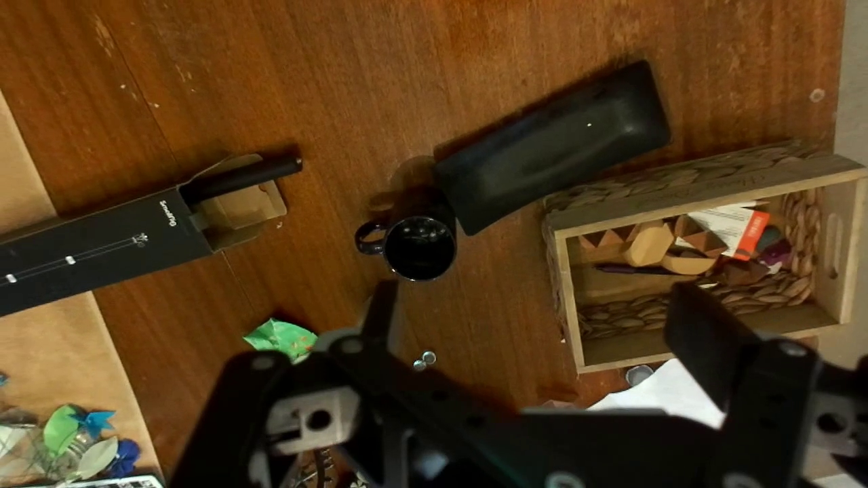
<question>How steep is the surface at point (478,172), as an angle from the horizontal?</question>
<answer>about 10°</answer>
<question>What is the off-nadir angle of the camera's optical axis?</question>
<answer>about 26°</answer>
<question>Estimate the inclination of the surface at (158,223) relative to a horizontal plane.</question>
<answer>about 2°</answer>
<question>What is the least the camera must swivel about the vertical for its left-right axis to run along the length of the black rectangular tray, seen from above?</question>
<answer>about 29°</answer>
